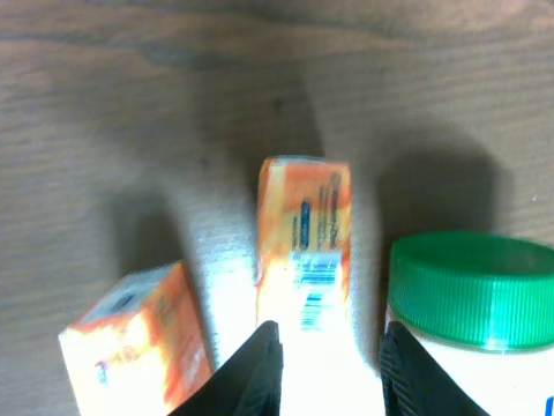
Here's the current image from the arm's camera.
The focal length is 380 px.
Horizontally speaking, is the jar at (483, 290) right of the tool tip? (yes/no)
Yes.
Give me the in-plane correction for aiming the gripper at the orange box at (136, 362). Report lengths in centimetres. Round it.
Approximately 5 cm to the left and 2 cm down.
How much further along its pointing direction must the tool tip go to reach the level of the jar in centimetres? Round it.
2 cm or so.
